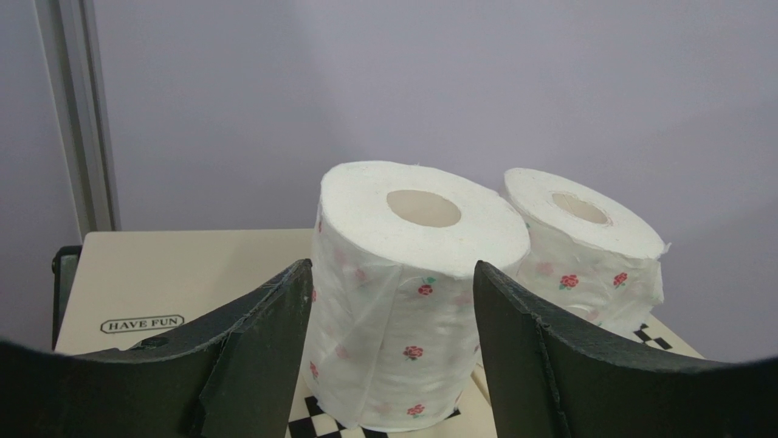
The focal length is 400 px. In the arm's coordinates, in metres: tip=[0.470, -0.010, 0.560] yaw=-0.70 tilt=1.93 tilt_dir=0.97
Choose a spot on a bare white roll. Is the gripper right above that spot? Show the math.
Bare white roll: pixel (390, 353)
Going straight down, the gripper lands at: (392, 272)
Error right in the image ≈ 0.011 m
Error up in the image ≈ 0.008 m, after correcting for the viewing angle (in raw pixels, the point is below the landing spot)
Image right, in the arm's axes = (cos(yaw), sin(yaw)) = (cos(-0.70), sin(-0.70)) = (0.765, -0.644)
Image up, in the arm's axes = (-sin(yaw), cos(yaw)) = (0.644, 0.765)
Move = error right × image right + error up × image up = 0.011 × (0.765, -0.644) + 0.008 × (0.644, 0.765) = (0.014, -0.001) m
Goal = tip + move = (0.470, -0.010) + (0.014, -0.001) = (0.484, -0.011) m
Length of the move = √(0.014² + (-0.001)²) = 0.014 m
Lined up (within 0.02 m)? 0.014 < 0.02, so yes
